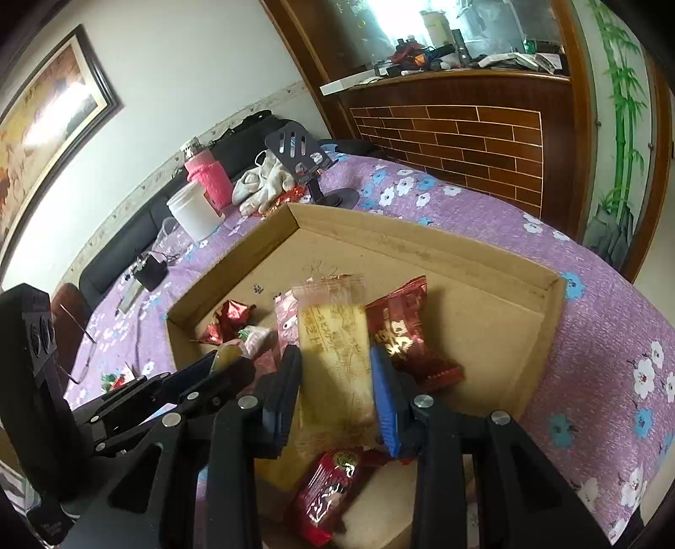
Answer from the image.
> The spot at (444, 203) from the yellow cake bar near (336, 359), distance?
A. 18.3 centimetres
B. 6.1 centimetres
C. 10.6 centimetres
A
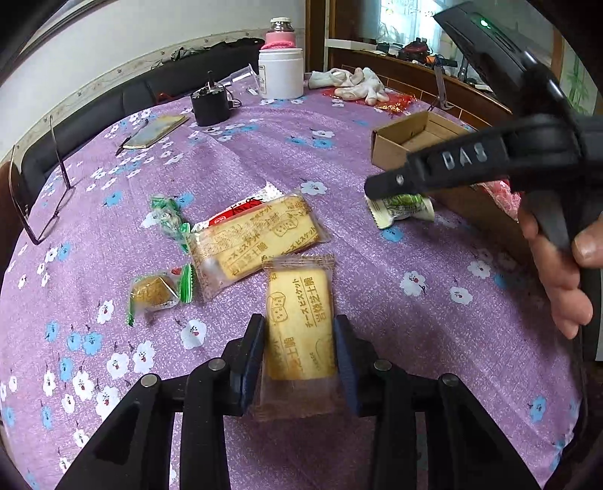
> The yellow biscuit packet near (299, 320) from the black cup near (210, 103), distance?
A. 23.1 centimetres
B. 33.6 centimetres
B
